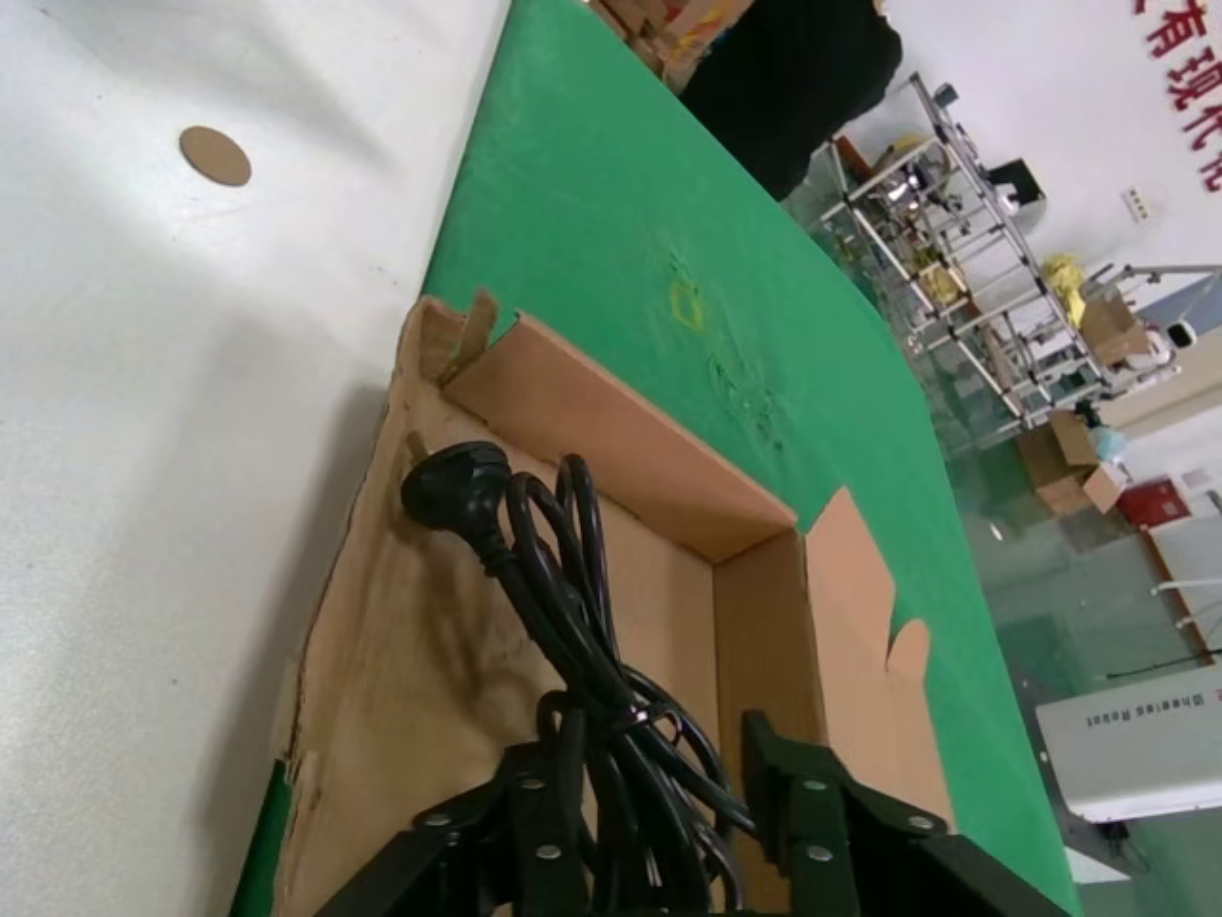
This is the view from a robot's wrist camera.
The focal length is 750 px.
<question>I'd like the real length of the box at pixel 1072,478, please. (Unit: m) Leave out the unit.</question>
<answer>0.60</answer>
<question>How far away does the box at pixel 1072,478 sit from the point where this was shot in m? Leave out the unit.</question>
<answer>4.69</answer>
